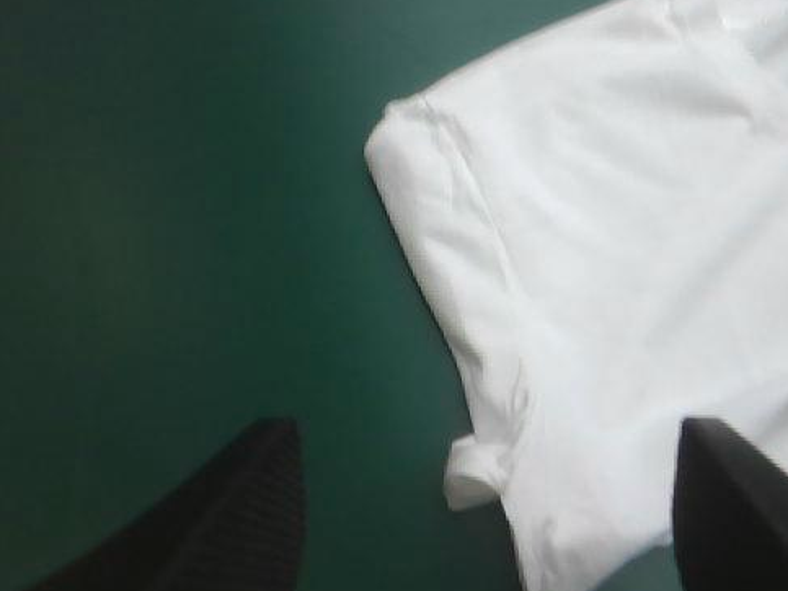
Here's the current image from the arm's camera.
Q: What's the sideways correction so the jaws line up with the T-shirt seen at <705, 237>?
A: Just about 11.4 centimetres to the right.
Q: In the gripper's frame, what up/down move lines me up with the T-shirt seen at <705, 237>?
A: Move 6.4 centimetres down.
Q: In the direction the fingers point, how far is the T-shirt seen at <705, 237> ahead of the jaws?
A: 29.3 centimetres from the fingertips.
